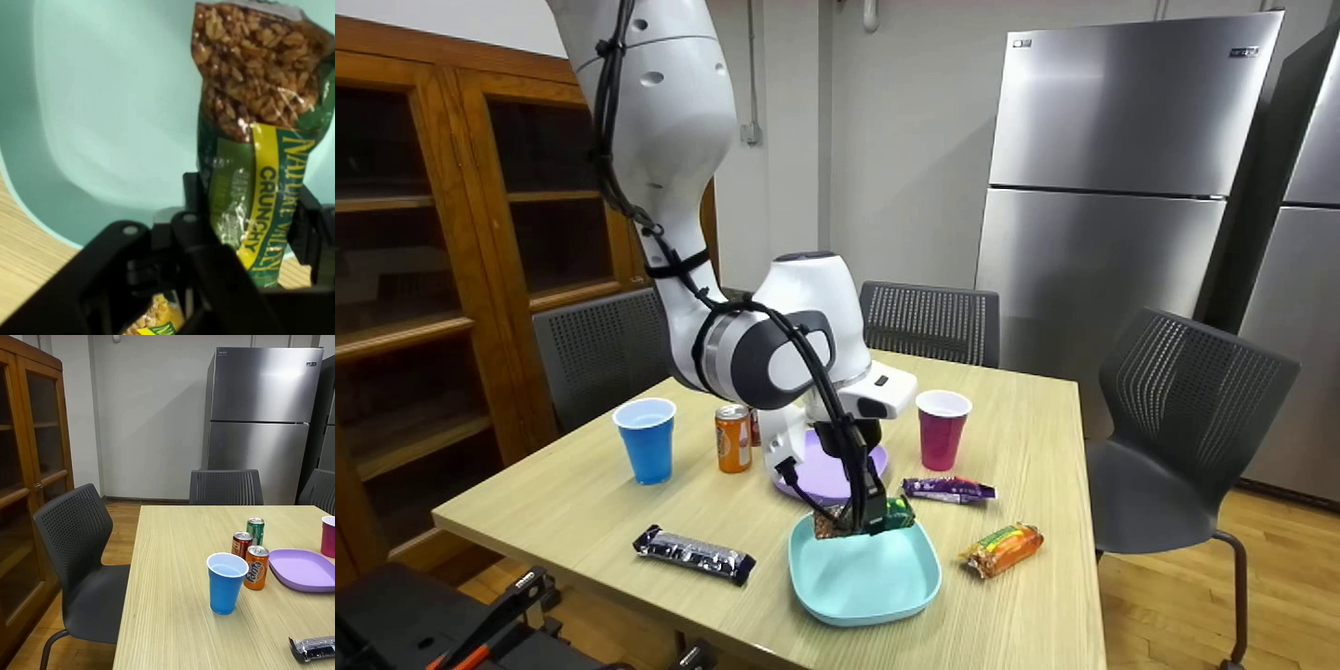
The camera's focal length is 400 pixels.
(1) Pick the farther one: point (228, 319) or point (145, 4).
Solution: Point (145, 4).
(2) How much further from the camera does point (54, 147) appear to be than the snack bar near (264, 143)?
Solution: 3.9 inches.
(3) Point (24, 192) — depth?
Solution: 8.3 inches.
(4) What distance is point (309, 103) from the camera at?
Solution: 4.8 inches.
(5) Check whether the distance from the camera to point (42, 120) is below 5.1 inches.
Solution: No.
